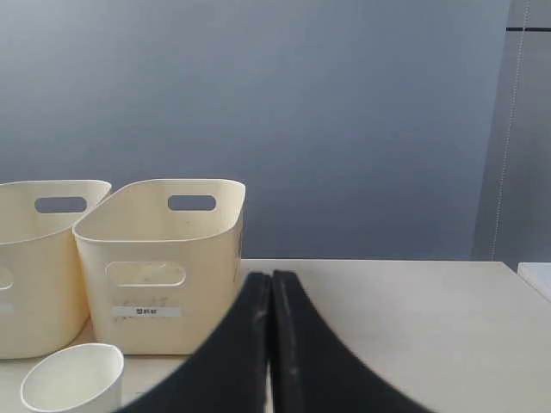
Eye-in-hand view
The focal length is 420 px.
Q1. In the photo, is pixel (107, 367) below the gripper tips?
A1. Yes.

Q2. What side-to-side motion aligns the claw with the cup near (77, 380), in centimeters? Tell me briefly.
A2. 16.3 centimetres left, more or less.

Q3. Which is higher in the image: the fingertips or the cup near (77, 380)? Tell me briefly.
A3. The fingertips are higher in the image.

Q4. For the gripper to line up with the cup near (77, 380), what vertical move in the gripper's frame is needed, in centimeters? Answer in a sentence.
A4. I'd say 20.7 centimetres down.

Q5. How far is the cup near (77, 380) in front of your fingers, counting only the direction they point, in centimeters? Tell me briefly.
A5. About 18.2 centimetres.

